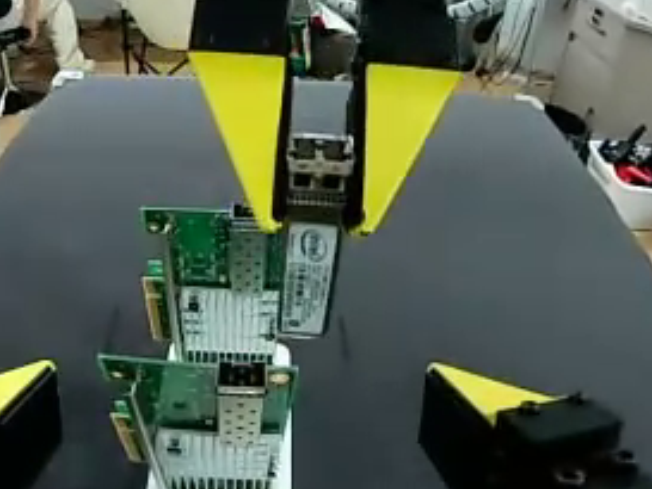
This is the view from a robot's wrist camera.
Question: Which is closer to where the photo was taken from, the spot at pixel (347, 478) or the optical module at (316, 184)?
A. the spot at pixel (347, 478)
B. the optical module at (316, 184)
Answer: B

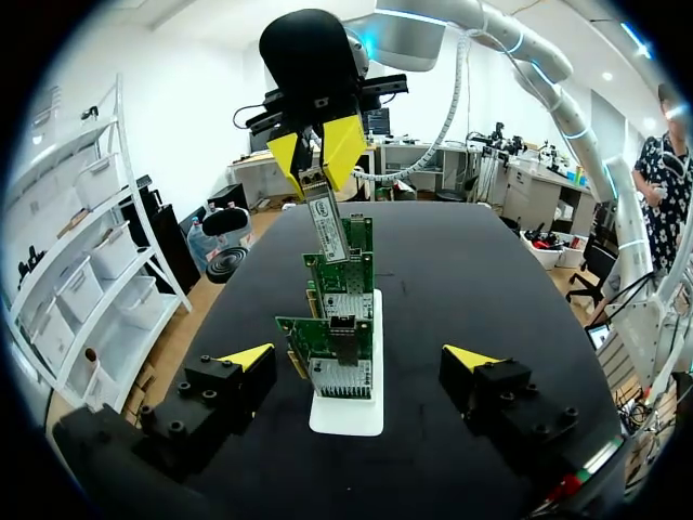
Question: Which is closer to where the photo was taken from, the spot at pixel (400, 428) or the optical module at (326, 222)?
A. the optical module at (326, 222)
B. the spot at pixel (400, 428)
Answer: A

